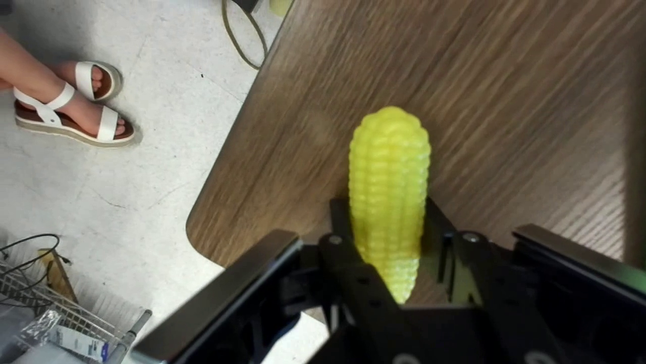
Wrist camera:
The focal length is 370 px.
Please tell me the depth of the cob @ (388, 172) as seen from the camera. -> 14.8cm or so.
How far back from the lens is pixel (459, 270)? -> 12.1cm from the camera.
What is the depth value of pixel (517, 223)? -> It's about 17.6cm away.
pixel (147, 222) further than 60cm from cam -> Yes
